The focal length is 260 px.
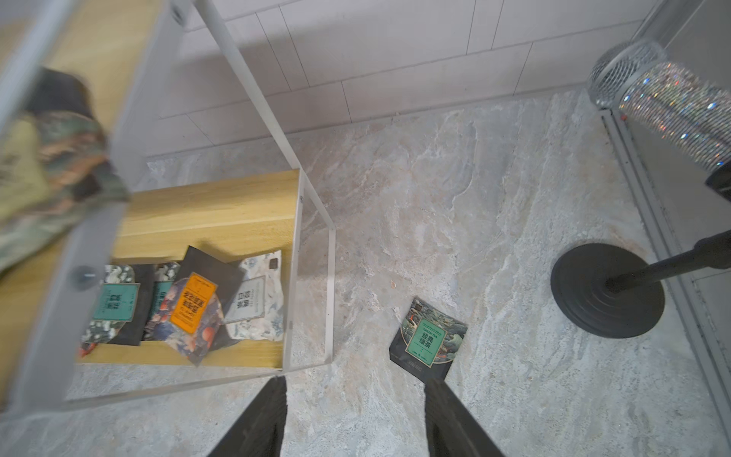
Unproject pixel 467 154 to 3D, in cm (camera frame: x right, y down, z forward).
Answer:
(19.6, -14.1, 44.0)

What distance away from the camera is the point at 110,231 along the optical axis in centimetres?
9.3

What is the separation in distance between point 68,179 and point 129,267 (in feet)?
0.891

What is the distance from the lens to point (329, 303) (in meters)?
0.405

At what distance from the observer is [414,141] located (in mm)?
473

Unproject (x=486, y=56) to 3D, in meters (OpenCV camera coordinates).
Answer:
(0.218, -0.285, 0.420)

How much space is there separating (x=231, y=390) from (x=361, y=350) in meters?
0.211

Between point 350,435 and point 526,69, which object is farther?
point 526,69

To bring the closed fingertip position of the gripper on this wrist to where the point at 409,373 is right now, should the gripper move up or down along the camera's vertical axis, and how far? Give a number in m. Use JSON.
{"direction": "down", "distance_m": 0.116}

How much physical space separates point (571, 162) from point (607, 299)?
0.199 m

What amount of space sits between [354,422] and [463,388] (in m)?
0.149

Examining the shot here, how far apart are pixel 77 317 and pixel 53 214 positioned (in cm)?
3.2

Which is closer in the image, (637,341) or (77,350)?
(77,350)

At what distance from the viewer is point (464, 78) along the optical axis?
1.492 feet

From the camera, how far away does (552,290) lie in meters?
0.338

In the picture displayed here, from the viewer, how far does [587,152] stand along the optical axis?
0.396 metres

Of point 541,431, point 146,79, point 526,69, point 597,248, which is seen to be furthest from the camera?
point 526,69

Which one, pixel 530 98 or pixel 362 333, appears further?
pixel 530 98

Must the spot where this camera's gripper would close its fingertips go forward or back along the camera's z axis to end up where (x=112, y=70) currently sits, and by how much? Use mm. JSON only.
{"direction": "forward", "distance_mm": 18}

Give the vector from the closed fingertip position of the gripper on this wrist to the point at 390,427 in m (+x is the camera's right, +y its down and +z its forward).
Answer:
(0.047, 0.174, 0.237)

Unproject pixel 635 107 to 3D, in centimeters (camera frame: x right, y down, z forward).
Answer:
(23.7, -10.6, 21.6)

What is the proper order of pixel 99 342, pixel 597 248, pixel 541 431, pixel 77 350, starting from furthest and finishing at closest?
pixel 597 248, pixel 541 431, pixel 99 342, pixel 77 350

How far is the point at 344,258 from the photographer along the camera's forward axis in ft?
1.401

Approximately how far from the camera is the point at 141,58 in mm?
112

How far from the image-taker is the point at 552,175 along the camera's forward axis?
396 mm

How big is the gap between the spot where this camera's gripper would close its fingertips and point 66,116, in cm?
14.8

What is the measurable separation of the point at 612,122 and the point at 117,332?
0.725m
